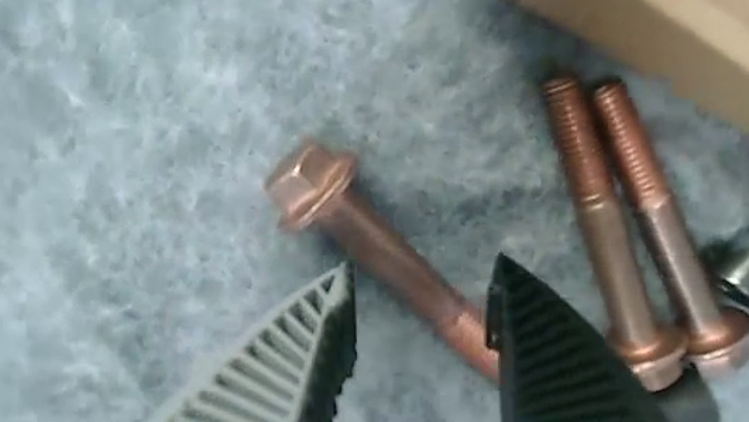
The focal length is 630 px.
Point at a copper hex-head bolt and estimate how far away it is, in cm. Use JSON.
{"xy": [717, 329], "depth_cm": 14.7}
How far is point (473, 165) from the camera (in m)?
0.14
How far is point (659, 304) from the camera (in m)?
0.15
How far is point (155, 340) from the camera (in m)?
0.14
